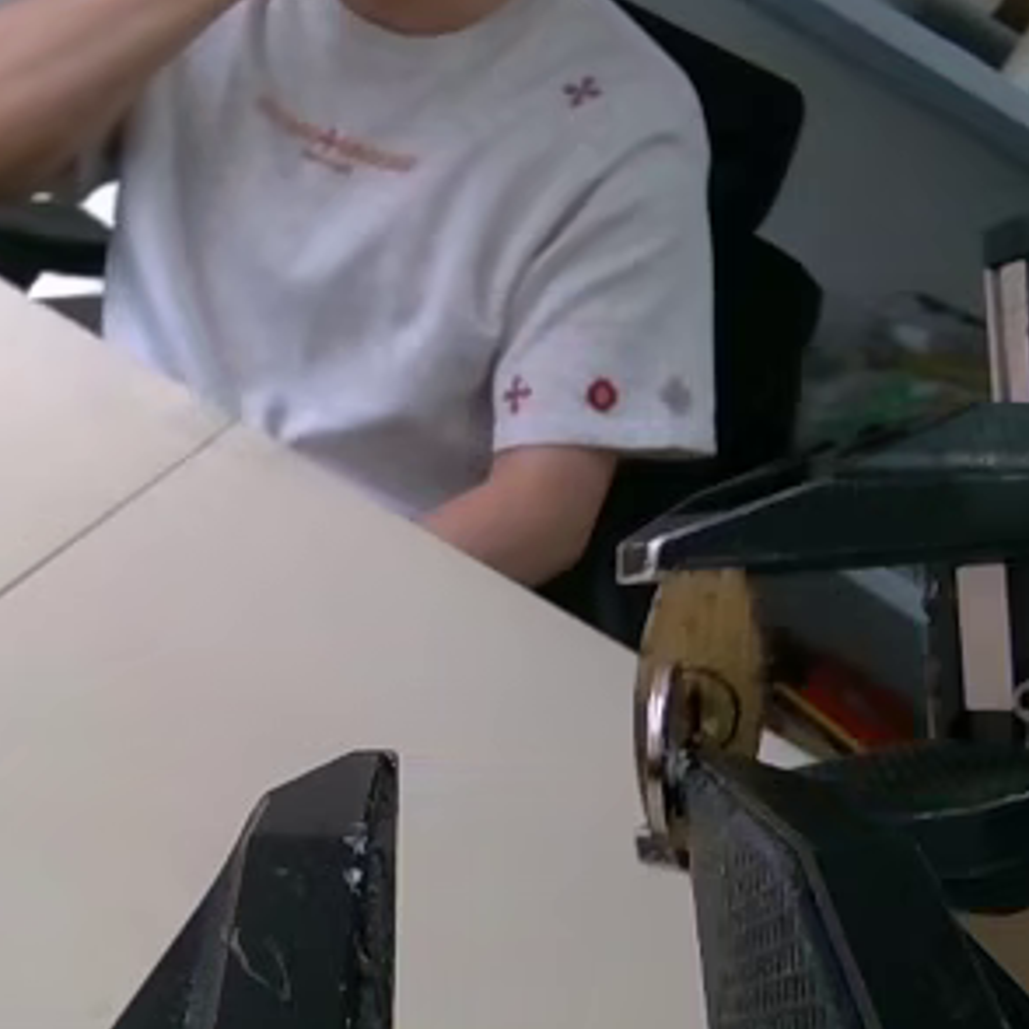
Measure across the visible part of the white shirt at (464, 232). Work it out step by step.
Actual span: about 38.7 cm
Opposite edges: (110, 271), (705, 206)
Apparent span = sqrt((705 - 110)^2 + (271 - 206)^2) = 599 px
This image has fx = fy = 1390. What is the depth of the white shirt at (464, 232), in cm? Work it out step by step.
Distance = focal length * actual span / apparent span = 1390 * 38.7 / 599 = 89.8 cm
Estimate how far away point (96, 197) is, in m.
0.934
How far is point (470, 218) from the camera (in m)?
0.849
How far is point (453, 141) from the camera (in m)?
0.841
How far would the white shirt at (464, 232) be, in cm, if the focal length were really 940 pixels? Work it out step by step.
Distance = focal length * actual span / apparent span = 940 * 38.7 / 599 = 60.7 cm
